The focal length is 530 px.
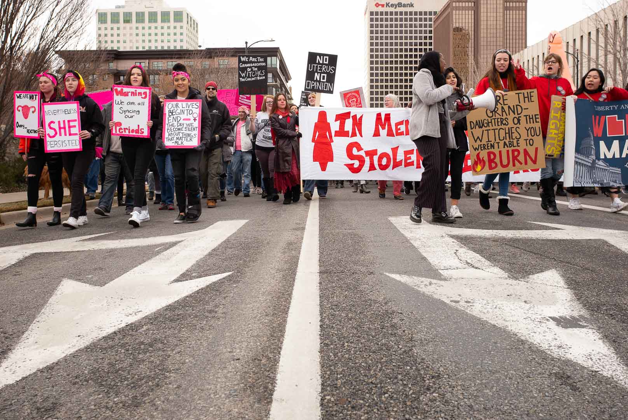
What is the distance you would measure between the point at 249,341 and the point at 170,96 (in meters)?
6.12

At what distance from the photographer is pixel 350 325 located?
2.46m

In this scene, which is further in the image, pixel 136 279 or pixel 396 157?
pixel 396 157

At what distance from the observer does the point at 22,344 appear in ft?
7.97

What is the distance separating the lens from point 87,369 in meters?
2.08

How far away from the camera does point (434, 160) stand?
6.09 metres

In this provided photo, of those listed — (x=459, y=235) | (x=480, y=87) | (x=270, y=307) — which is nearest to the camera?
(x=270, y=307)

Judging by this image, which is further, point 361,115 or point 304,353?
point 361,115

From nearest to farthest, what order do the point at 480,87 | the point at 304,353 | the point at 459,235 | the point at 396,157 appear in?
the point at 304,353
the point at 459,235
the point at 480,87
the point at 396,157

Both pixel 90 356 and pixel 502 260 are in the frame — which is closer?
pixel 90 356

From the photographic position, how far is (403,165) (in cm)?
1082

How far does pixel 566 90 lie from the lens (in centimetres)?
735

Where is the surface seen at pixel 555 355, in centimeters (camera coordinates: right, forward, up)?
(95, 208, -57)

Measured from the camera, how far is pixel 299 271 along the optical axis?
12.0 ft

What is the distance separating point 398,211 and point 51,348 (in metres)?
5.88

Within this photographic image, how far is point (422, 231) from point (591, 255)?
5.66 ft

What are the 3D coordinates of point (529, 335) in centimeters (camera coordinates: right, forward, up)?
(94, 231, -55)

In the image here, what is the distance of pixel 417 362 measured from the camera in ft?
6.62

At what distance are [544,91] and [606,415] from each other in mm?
6569

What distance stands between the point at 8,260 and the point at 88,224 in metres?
2.76

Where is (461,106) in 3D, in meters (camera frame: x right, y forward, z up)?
(1.78, 6.36, 1.25)

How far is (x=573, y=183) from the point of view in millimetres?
7347

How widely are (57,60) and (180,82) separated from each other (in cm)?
1286
